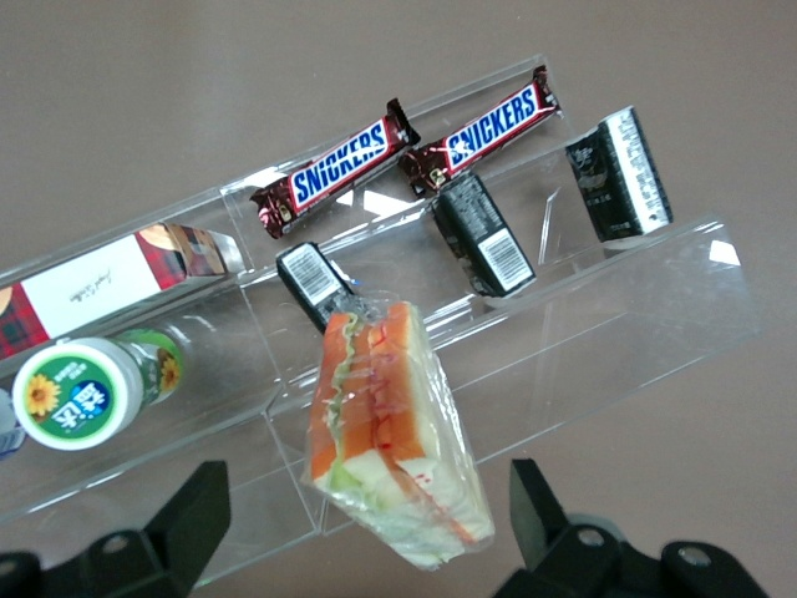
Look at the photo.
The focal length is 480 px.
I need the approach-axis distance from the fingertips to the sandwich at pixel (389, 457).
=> ~0.4 inches.
